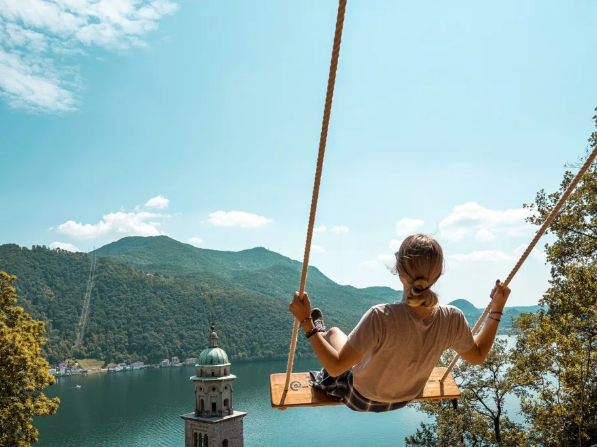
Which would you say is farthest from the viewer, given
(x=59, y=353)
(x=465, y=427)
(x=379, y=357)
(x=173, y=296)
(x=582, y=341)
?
(x=173, y=296)

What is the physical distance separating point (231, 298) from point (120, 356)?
1602 cm

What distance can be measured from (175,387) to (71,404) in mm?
8862

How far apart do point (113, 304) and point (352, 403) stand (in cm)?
6702

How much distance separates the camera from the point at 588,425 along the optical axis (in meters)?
6.96

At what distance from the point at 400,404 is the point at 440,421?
36.0 ft

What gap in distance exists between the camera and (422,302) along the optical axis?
4.83 ft

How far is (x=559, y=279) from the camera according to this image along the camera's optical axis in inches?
332

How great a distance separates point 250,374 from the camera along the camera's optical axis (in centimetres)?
4723

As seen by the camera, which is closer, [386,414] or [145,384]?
[386,414]

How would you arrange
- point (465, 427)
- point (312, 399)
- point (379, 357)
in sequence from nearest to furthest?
point (379, 357), point (312, 399), point (465, 427)

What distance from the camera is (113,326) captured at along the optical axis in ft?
196

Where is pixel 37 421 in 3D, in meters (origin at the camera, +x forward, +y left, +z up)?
(34.03, 18.76, -14.25)

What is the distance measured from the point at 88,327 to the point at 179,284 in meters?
15.5

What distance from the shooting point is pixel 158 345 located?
56.7 meters

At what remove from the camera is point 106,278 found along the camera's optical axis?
225ft

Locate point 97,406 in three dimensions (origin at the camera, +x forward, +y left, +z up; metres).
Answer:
(37.16, 15.74, -14.36)

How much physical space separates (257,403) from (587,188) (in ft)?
110

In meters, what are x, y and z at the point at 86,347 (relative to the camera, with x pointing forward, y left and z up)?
(56.83, 25.40, -14.83)

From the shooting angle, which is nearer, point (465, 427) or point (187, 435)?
point (465, 427)

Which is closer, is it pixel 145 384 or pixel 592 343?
pixel 592 343

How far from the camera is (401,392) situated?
175 centimetres

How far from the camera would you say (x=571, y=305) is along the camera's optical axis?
750 centimetres
